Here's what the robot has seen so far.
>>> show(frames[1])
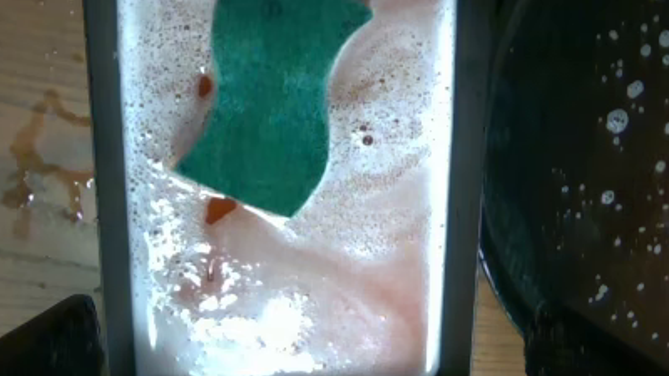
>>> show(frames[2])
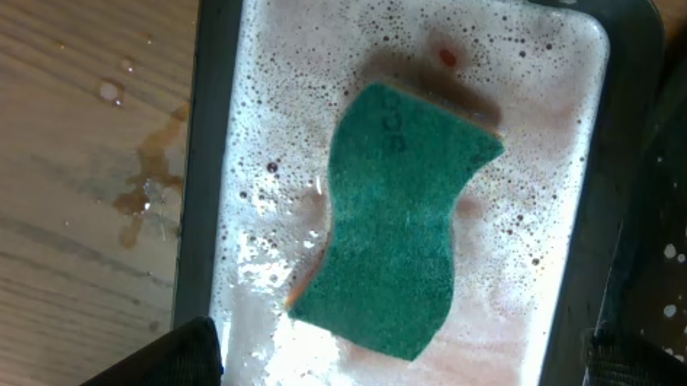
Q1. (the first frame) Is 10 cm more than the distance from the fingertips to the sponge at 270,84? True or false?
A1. False.

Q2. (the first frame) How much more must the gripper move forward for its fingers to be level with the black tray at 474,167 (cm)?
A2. 18.8 cm in the pointing direction.

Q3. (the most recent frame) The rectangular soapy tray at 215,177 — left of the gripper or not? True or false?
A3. True.

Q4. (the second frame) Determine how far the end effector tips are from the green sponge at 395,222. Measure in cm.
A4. It's 11.7 cm.

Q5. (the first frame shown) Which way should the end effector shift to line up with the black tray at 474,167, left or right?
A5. Right for the black tray at 474,167.

